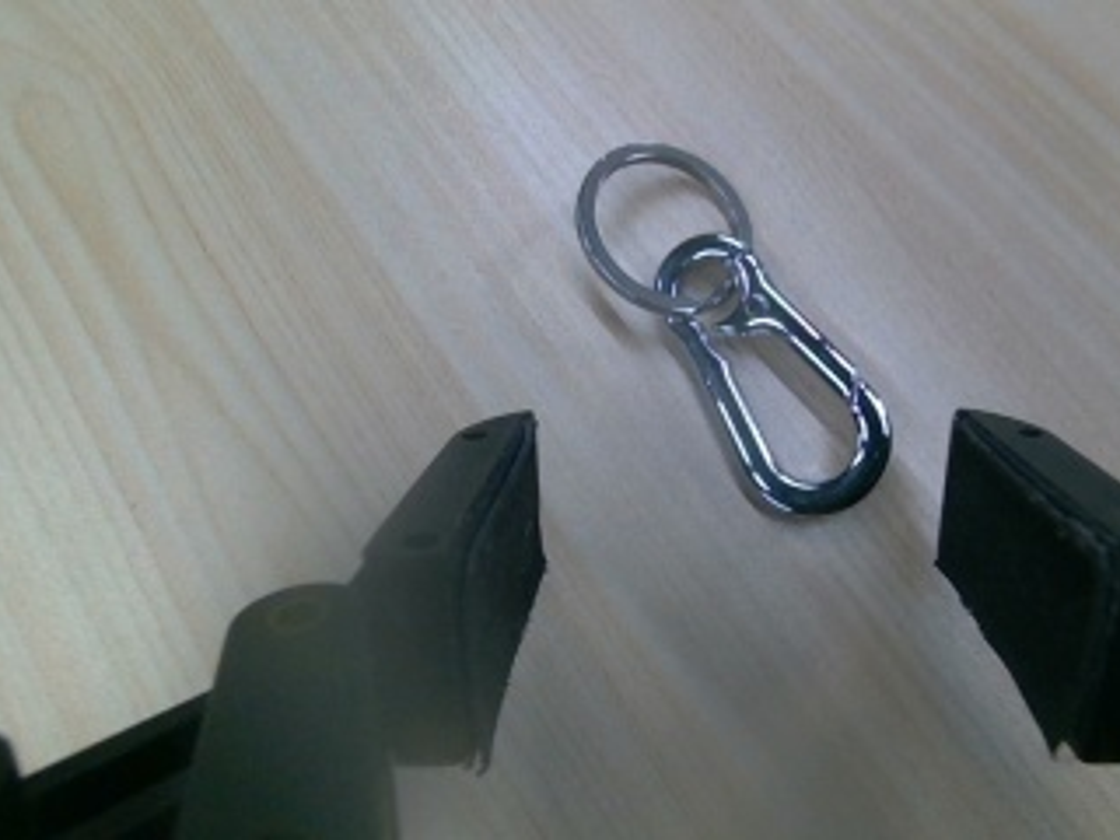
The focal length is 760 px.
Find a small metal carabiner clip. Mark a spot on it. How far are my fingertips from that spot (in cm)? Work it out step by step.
Where the fingertips would meet: pixel (734, 463), depth ≈ 11.2 cm
Small metal carabiner clip: pixel (764, 316), depth ≈ 12.6 cm
Ahead = object depth − fingertip depth = 12.6 − 11.2 = 1.4 cm
Right of the fingertips ≈ 0.6 cm
Down from the fingertips ≈ -2.3 cm
Distance = √(ahead² + right² + down²) = √(1.4² + 0.6² + (-2.3)²) = 2.8 cm
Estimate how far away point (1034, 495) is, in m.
0.076
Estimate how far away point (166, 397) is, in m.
0.127
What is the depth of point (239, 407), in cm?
12.6
